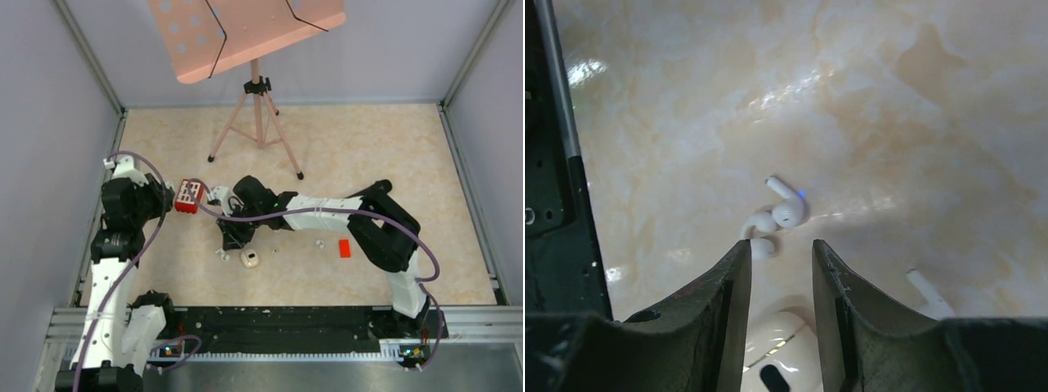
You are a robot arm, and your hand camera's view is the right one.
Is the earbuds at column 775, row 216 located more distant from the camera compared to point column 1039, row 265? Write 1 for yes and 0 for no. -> 1
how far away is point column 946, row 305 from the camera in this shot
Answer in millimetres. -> around 173 mm
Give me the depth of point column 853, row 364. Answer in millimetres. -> around 62 mm
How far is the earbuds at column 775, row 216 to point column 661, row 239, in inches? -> around 3.5 in
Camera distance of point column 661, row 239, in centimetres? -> around 23.9 cm
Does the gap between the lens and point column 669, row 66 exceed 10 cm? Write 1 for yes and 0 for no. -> 1
